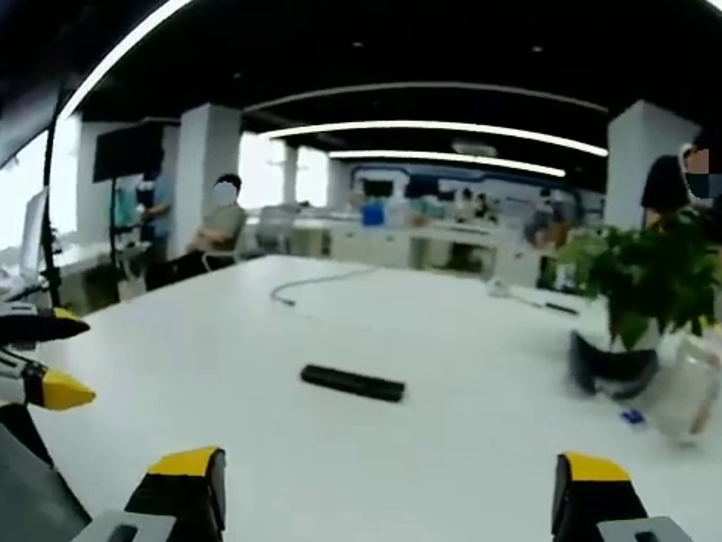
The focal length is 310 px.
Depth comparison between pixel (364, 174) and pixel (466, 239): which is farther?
pixel (364, 174)

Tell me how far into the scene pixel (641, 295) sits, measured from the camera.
about 34.8 cm

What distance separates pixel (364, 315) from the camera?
about 69.8 cm

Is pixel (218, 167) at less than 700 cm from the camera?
yes

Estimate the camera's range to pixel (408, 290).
about 91.3 cm

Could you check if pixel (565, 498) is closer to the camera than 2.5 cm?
no

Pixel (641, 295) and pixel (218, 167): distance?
about 408.4 cm

